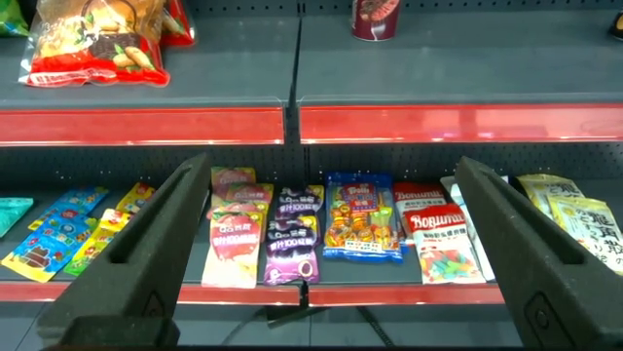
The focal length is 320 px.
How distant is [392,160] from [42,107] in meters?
0.635

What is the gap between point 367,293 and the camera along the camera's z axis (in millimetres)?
611

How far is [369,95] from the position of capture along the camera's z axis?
1.100 feet

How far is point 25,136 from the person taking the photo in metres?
0.370

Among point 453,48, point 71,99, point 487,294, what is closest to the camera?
point 71,99

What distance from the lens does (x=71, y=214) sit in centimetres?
76.4

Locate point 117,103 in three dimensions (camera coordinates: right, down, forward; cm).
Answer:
(-21.1, -8.8, 34.9)

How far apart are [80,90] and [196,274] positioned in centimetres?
38.9

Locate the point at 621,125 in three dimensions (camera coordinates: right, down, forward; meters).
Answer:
(0.325, -0.062, 0.328)

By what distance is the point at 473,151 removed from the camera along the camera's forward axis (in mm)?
736

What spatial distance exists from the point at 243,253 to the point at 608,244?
72.3cm

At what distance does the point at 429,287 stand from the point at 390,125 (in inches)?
15.69

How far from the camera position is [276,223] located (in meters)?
0.692

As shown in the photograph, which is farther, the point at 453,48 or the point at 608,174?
the point at 608,174

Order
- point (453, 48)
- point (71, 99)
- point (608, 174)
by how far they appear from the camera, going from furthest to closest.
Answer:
point (608, 174) → point (453, 48) → point (71, 99)

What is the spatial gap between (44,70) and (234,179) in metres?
0.430

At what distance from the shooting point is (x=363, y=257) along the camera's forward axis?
2.055ft

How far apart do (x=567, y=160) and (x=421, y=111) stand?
64.8 cm

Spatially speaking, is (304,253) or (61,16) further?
(304,253)

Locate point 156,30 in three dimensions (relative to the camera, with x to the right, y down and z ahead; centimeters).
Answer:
(-20.1, -20.2, 41.7)

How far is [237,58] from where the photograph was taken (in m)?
0.423

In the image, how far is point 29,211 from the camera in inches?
31.84
